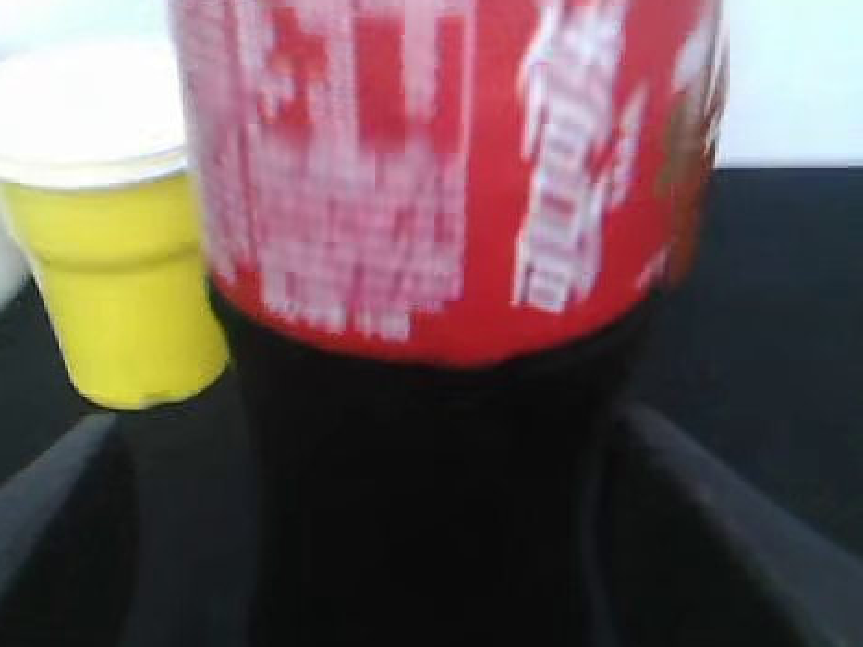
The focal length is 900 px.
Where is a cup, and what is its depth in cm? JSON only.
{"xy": [72, 128], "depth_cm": 19.9}
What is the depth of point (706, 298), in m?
0.27
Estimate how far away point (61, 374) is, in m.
0.25
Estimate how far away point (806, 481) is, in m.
0.21
